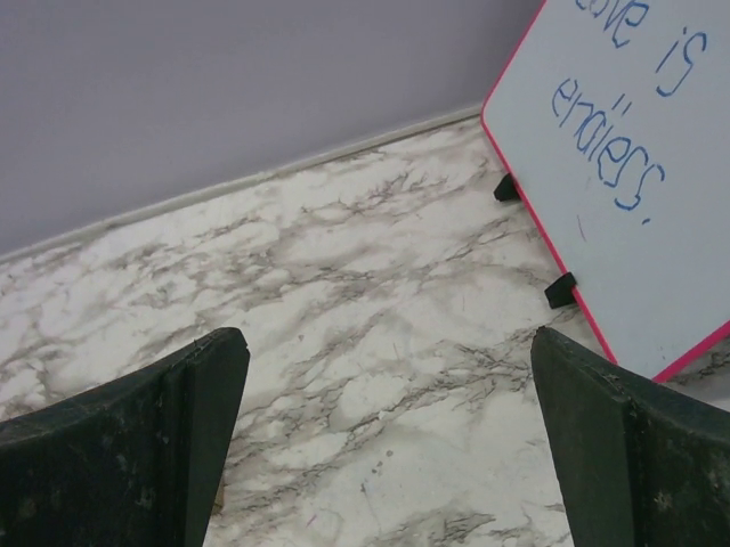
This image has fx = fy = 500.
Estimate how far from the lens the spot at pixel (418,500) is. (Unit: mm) 393 mm
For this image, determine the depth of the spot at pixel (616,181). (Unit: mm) 403 mm
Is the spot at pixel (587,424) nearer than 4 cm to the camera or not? nope
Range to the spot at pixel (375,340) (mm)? 501 mm
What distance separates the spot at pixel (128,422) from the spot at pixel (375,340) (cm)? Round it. 42 cm
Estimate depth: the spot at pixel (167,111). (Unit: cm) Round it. 68 cm
